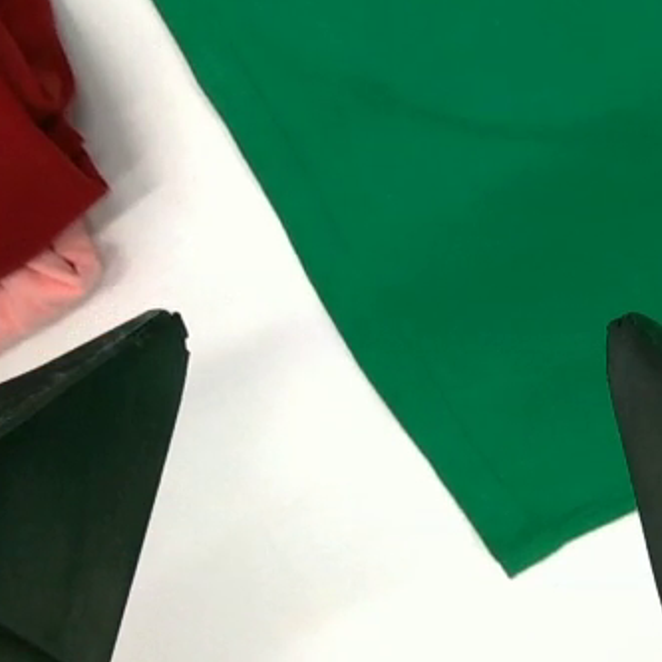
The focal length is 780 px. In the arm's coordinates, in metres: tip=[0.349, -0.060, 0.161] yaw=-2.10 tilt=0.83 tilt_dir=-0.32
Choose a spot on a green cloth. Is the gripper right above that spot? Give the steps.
Green cloth: at (567, 38)
Where the gripper would land: (493, 244)
Error right in the image ≈ 0.027 m
Error up in the image ≈ 0.075 m
Image right, in the arm's axes = (cos(yaw), sin(yaw)) = (cos(-2.10), sin(-2.10)) = (-0.505, -0.863)
Image up, in the arm's axes = (-sin(yaw), cos(yaw)) = (0.863, -0.505)
Move = error right × image right + error up × image up = 0.027 × (-0.505, -0.863) + 0.075 × (0.863, -0.505) = (0.051, -0.061) m
Target = tip + move = (0.349, -0.060) + (0.051, -0.061) = (0.400, -0.121) m
Length of the move = √(0.051² + (-0.061)²) = 0.080 m
Lined up (within 0.02 m)? 0.080 ≥ 0.02, so no
